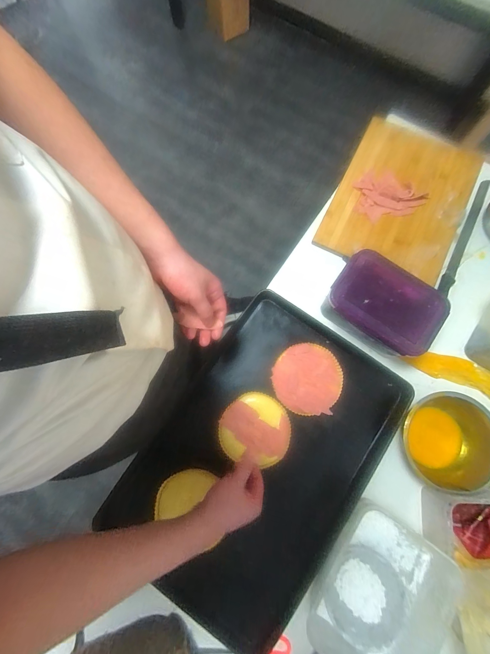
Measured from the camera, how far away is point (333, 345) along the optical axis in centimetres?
63.3

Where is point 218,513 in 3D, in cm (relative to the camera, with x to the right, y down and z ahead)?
(-3.9, 27.1, 40.6)

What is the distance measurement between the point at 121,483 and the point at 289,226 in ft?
4.907

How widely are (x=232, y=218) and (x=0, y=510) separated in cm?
189.1

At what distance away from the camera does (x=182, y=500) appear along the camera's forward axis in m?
0.532

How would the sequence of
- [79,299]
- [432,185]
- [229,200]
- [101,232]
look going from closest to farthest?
[79,299] → [101,232] → [432,185] → [229,200]

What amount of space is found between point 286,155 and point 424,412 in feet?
5.664

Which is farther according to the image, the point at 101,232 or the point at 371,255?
the point at 371,255

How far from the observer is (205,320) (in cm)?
43.4

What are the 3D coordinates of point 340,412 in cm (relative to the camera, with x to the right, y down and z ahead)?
(21.5, 19.3, 62.8)

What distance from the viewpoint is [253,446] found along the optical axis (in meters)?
0.571

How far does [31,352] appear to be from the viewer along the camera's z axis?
163 millimetres

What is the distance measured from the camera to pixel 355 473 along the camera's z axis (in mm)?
573

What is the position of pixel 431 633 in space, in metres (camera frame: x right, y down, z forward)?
(0.287, 0.470, 0.428)

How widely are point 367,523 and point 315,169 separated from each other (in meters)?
1.788

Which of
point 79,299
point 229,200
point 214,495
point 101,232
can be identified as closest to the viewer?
point 79,299

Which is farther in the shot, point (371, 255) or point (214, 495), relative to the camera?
point (371, 255)

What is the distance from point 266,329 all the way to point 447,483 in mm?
458

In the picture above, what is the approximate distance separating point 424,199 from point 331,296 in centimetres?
39.5

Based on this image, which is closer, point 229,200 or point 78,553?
point 78,553

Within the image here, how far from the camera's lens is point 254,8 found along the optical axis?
72.26 inches

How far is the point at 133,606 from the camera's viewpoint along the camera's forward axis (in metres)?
0.544

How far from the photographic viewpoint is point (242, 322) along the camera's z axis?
2.128 ft
